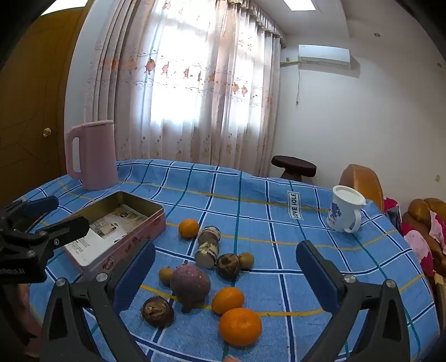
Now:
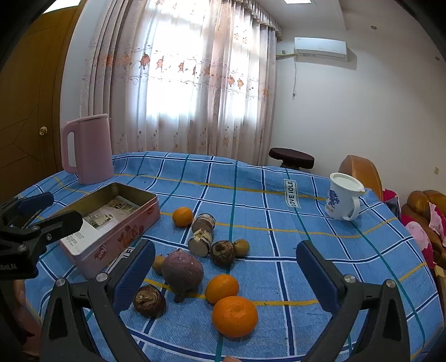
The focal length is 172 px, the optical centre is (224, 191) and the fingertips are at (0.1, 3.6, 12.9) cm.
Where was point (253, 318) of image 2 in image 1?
[257, 328]
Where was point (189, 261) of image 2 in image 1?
[198, 275]
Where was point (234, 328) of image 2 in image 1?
[239, 337]
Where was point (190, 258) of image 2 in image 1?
[198, 272]
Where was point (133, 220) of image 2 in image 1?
[140, 231]
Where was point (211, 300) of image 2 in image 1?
[217, 311]
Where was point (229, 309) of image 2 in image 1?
[236, 320]
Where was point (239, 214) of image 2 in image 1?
[244, 226]
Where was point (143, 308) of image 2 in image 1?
[152, 319]
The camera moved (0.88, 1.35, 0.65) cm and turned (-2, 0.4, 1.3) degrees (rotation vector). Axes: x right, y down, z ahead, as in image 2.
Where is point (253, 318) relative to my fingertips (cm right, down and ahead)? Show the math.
Match in image 1: (257, 328)
Lens distortion: too large to triangulate
Depth ~ 13.1 cm
Right of the camera ~ 2.8 cm
Down from the camera ~ 12.4 cm
Offset = (right, down, depth) - fingertips = (2.8, 12.4, 13.1) - (0.1, 3.6, 12.9) = (2.7, 8.8, 0.2) cm
Between the fingers? no
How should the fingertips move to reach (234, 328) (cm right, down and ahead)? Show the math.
Match in image 1: (239, 337)
Lens distortion: too large to triangulate
Depth ~ 12.1 cm
Right of the camera ~ 0.9 cm
Down from the camera ~ 12.7 cm
Offset = (right, down, depth) - fingertips = (0.9, 12.7, 12.1) - (0.1, 3.6, 12.9) = (0.8, 9.1, -0.8) cm
Between the fingers? no
